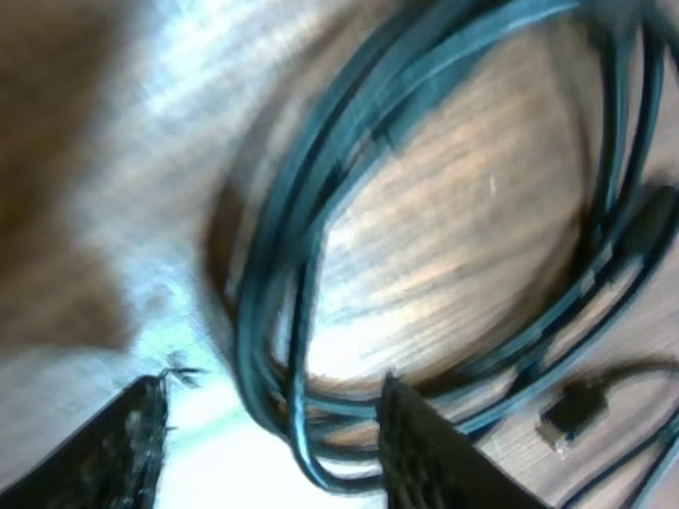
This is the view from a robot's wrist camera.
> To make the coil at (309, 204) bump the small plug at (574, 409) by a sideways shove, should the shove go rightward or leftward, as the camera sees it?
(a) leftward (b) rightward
b
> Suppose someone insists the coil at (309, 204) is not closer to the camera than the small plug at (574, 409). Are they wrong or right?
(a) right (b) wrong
b
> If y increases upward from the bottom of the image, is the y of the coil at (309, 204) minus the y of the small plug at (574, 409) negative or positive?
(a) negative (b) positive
b
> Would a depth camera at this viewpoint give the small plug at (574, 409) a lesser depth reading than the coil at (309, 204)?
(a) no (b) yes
a
